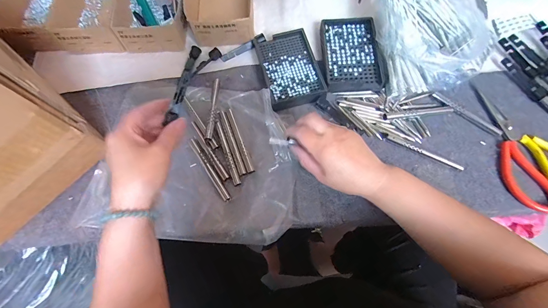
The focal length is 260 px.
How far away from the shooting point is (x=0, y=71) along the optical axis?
236 mm

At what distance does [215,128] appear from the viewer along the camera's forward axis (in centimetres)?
40.2

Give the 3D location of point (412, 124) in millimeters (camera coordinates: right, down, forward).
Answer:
(213, -46, 403)

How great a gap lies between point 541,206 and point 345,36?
376 mm

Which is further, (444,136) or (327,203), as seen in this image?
(444,136)

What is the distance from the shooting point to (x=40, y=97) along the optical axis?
0.28 meters

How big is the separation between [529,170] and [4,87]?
625 mm

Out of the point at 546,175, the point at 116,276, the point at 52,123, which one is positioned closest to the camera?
the point at 116,276

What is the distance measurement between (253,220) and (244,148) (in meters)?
0.10

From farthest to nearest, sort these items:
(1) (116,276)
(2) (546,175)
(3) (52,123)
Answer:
(2) (546,175), (3) (52,123), (1) (116,276)

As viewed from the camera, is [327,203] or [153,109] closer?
[153,109]

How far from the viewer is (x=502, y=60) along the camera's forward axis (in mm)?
441

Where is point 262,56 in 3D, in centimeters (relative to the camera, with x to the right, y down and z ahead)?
(-1.9, -16.7, 44.6)

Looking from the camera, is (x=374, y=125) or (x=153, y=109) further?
(x=374, y=125)

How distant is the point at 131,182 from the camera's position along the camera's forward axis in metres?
0.26

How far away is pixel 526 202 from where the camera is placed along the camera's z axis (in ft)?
1.17

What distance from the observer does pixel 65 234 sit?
0.36 meters

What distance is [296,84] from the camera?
423 mm

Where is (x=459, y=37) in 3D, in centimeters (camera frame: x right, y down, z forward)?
(29.7, -18.7, 41.8)

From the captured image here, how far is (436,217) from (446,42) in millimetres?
309

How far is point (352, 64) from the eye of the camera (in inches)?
17.00

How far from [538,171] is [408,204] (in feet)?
0.77

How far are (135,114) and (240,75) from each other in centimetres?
21.1
